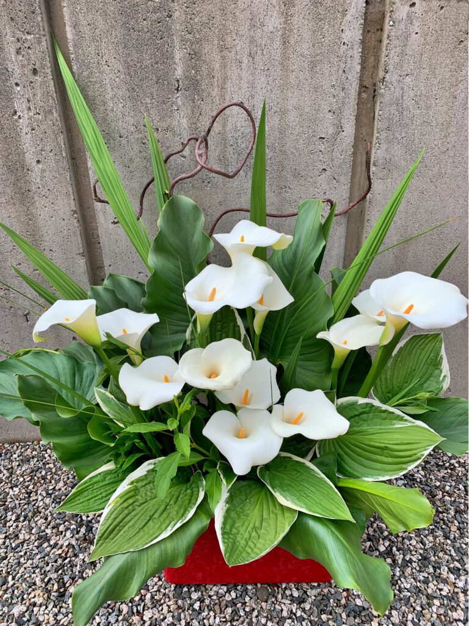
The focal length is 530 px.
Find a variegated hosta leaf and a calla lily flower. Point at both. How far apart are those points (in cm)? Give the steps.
Variegated hosta leaf: at (378, 441), depth ≈ 72.8 cm
Calla lily flower: at (228, 285), depth ≈ 68.9 cm
Gap across the image ≈ 29.6 cm
Depth gap = 72.8 − 68.9 = 3.9 cm
Distance = √(gap across the image² + depth gap²) = √(29.6² + 3.9²) = 29.9 cm
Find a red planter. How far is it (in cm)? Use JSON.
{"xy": [251, 572], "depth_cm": 82.0}
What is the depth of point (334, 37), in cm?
89.0
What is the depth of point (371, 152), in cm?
97.9
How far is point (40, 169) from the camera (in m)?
0.98
